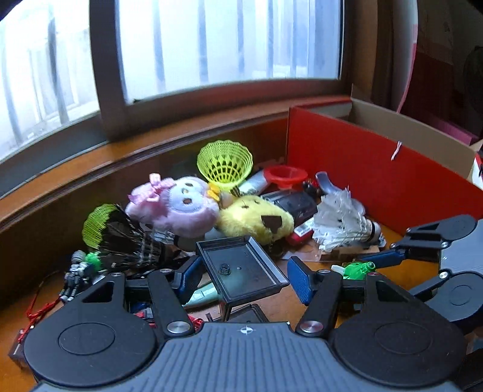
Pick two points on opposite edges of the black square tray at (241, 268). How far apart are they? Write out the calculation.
Actual size ≈ 4.6 cm
Opposite edges: (211, 282), (272, 260)
Size in the image = √((272 - 211)² + (282 - 260)²) = 65 px
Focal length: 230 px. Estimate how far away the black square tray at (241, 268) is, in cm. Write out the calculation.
Distance from the camera = focal length · actual size / size in the image = 230 · 4.6 / 65 = 16.3 cm
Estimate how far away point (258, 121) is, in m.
0.362
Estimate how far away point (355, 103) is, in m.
0.451
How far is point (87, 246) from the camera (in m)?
0.246
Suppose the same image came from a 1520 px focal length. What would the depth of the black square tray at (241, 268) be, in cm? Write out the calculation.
Distance from the camera = focal length · actual size / size in the image = 1520 · 4.6 / 65 = 107.6 cm
